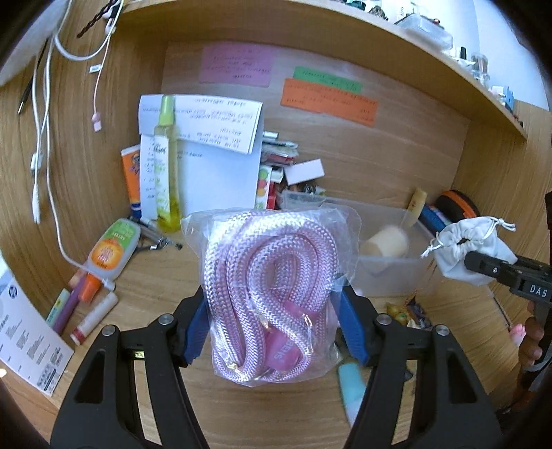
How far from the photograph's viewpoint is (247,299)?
3.56 inches

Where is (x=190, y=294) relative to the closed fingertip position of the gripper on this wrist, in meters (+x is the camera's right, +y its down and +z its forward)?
(-0.104, 0.051, 0.104)

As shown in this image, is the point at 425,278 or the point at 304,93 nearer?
the point at 425,278

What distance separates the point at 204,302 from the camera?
3.55 inches

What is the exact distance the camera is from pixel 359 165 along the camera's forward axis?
452 millimetres

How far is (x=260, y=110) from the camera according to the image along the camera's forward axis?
0.775 feet

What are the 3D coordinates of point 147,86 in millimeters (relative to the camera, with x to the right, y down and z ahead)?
(-246, -261, 285)

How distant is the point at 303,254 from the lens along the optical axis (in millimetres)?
96

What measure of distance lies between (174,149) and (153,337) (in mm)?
284

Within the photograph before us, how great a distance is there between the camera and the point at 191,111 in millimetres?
250

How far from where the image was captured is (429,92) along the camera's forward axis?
0.325 metres

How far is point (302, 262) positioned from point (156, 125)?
31.2 centimetres

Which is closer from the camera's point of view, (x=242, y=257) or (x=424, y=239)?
(x=242, y=257)

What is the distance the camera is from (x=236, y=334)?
9.2 cm

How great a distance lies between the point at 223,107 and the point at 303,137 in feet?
0.726

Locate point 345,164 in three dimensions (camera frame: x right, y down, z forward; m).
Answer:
(0.157, -0.133, 0.451)

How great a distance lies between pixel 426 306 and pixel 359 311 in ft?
0.928

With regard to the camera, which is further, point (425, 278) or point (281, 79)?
point (281, 79)

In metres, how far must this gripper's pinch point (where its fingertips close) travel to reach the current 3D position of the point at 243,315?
0.043

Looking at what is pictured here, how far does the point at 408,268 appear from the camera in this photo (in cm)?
23.6

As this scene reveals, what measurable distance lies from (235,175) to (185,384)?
0.967 feet

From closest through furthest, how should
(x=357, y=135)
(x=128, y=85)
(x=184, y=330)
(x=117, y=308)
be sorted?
(x=184, y=330), (x=117, y=308), (x=128, y=85), (x=357, y=135)

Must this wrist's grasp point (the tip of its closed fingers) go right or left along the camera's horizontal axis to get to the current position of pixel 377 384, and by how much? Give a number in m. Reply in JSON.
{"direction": "right", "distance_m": 0.029}

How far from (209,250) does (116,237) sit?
0.249 meters

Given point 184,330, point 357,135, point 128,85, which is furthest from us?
point 357,135

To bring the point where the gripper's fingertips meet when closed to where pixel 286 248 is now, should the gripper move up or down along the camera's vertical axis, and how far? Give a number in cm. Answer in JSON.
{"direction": "up", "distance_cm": 2.4}

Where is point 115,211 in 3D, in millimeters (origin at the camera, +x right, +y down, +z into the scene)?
(-271, -20, 281)
